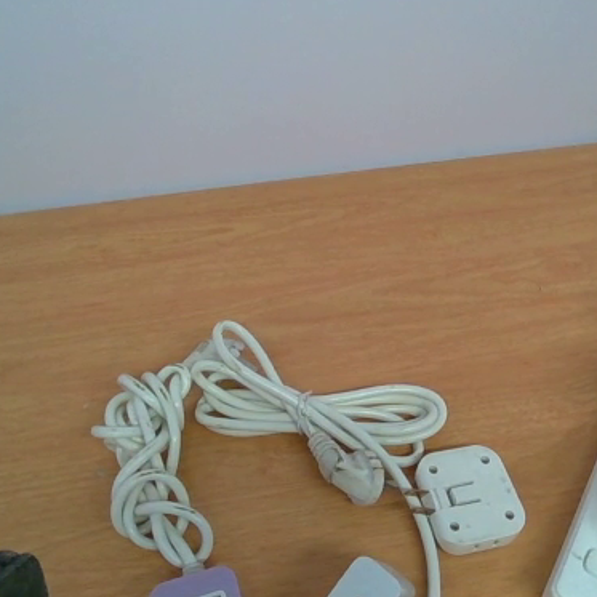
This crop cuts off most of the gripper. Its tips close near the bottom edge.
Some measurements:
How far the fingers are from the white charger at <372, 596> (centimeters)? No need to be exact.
23 centimeters
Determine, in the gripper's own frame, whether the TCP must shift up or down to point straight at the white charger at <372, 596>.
down
